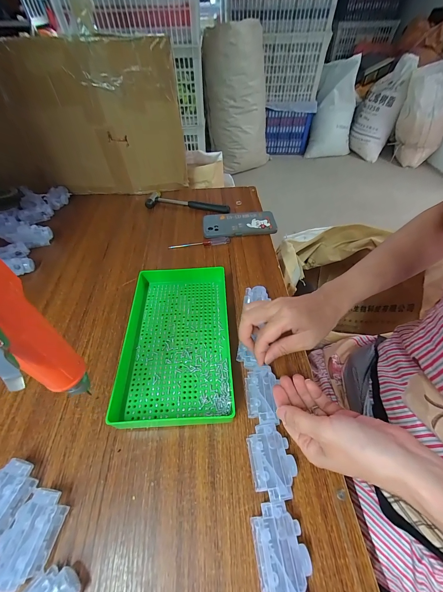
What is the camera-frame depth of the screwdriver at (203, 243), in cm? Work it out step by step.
Edge pixels: (168, 247), (230, 239)
True span across the line of sight ≈ 13.4 cm
Span in pixels = sqrt((230 - 168)^2 + (247 - 239)^2) = 63 px
Focal length ≈ 250 px
Depth = focal length * true span / span in pixels = 250 * 13.4 / 63 = 53.2 cm
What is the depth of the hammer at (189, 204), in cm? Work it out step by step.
Edge pixels: (145, 201), (228, 206)
True span across the line of sight ≈ 21.0 cm
Span in pixels = sqrt((228 - 145)^2 + (206 - 201)^2) = 83 px
Depth = focal length * true span / span in pixels = 250 * 21.0 / 83 = 63.3 cm
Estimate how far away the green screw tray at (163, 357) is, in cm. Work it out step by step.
Edge pixels: (170, 270), (170, 426)
True span across the line of sight ≈ 23.4 cm
Span in pixels = 426 - 270 = 156 px
Depth = focal length * true span / span in pixels = 250 * 23.4 / 156 = 37.5 cm
